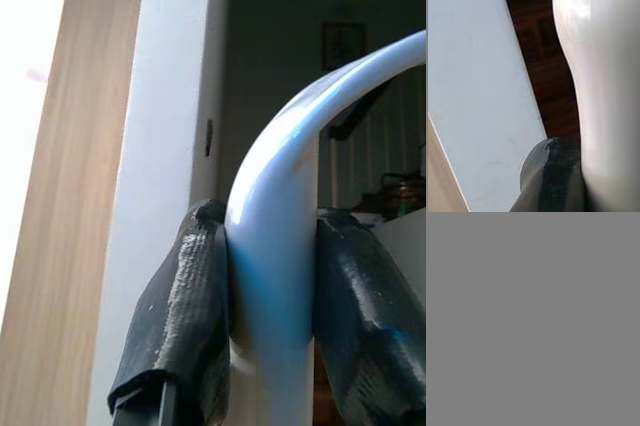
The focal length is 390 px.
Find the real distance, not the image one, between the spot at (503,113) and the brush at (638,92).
Around 52.5 cm
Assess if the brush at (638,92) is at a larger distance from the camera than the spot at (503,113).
No
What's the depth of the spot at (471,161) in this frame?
Around 58.8 cm
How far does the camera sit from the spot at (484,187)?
Around 60.0 cm
